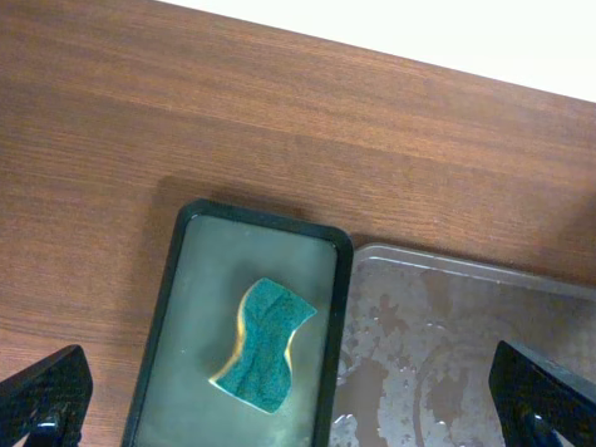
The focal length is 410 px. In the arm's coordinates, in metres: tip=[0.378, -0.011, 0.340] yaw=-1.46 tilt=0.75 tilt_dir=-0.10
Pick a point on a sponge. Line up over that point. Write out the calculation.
Sponge: pixel (255, 377)
Going straight down, the gripper lands at: (227, 343)
Offset right in the image ≈ 0.027 m
Offset up in the image ≈ -0.031 m
Image right, in the arm's axes = (cos(yaw), sin(yaw)) = (cos(-1.46), sin(-1.46)) = (0.111, -0.994)
Image up, in the arm's axes = (-sin(yaw), cos(yaw)) = (0.994, 0.111)
Move = offset right · image right + offset up · image up = 0.027 · (0.111, -0.994) + (-0.031) · (0.994, 0.111) = (-0.028, -0.030) m
Target = tip + move = (0.378, -0.011) + (-0.028, -0.030) = (0.350, -0.041) m
Distance to move = √((-0.028)² + (-0.030)²) = 0.041 m
Lined up before the move (within 0.02 m)? 0.041 ≥ 0.02, so no
